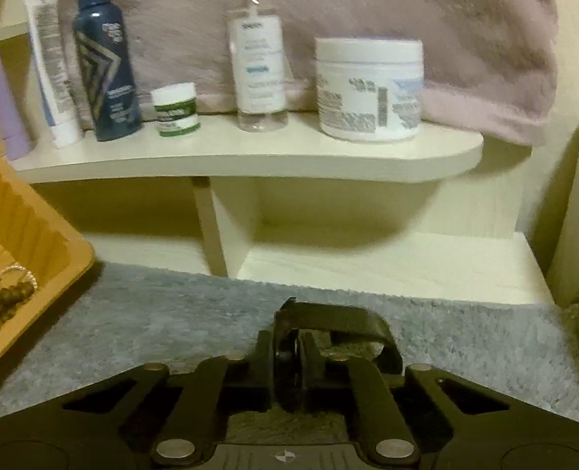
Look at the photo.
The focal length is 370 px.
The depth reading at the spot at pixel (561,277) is 28.0cm.
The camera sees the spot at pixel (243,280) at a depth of 25.2cm.
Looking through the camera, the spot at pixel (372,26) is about 21.5cm away.
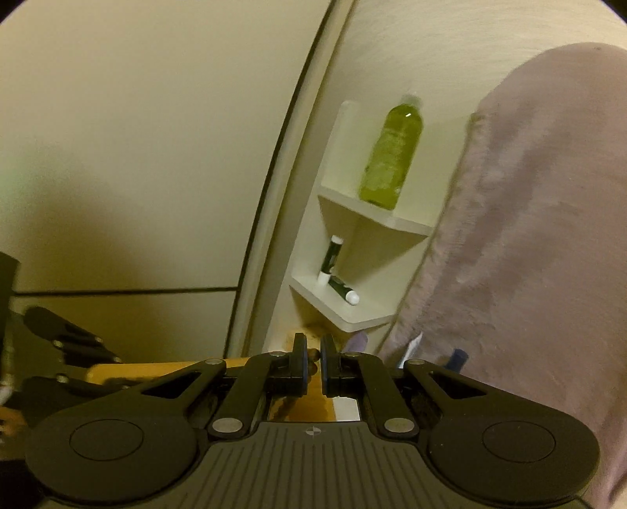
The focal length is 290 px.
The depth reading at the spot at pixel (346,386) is 8.8cm.
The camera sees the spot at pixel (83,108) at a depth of 26.8cm.
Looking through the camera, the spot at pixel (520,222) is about 25.3cm away.
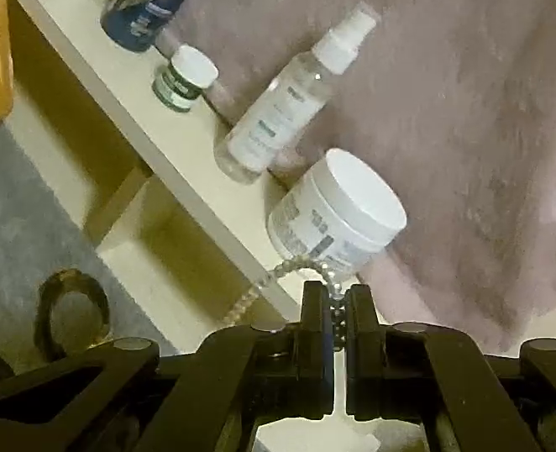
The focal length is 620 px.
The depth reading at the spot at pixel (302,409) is 9.3cm.
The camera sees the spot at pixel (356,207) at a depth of 33.9cm.
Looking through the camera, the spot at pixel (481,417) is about 7.0cm away.
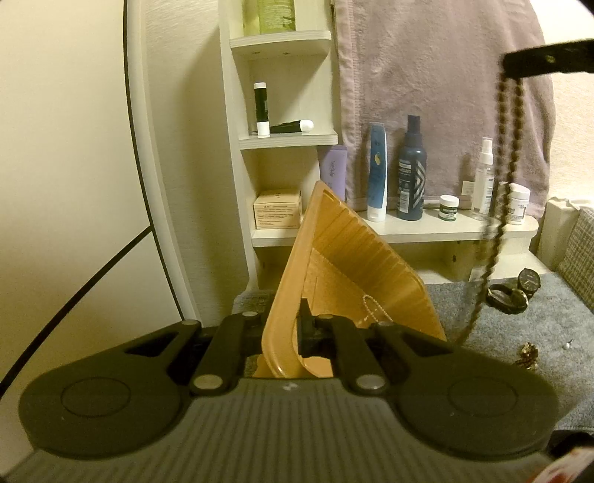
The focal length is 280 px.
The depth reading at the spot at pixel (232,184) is 42.3cm.
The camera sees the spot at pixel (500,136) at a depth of 32.2cm.
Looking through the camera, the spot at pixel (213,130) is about 38.7cm away.
